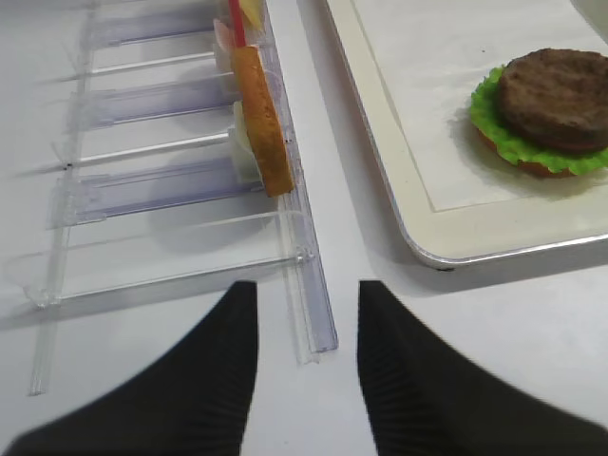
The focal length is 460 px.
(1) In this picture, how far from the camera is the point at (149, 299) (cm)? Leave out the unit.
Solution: 30.3
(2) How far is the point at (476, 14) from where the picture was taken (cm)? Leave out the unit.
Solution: 44.6
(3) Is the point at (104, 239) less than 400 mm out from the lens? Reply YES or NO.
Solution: YES
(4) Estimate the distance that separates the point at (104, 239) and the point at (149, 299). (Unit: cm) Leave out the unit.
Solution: 6.1
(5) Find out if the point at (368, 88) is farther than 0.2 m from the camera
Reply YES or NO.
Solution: YES
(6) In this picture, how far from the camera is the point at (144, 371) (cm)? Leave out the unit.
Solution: 7.6
